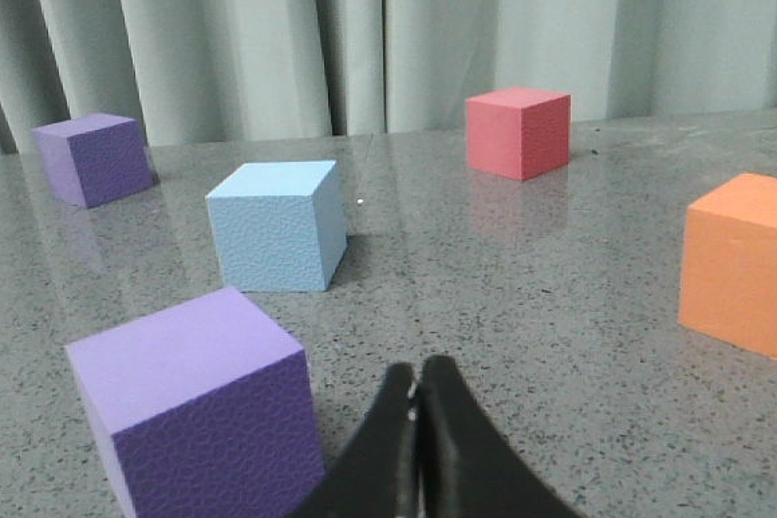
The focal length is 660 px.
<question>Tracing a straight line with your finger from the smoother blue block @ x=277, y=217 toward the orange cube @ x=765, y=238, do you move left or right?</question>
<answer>right</answer>
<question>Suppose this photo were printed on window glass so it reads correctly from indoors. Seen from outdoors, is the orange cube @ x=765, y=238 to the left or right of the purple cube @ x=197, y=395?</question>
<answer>left</answer>
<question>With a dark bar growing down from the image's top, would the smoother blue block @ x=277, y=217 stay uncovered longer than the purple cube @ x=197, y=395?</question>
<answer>no</answer>
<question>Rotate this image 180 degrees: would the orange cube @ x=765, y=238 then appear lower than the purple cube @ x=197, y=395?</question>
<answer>yes</answer>
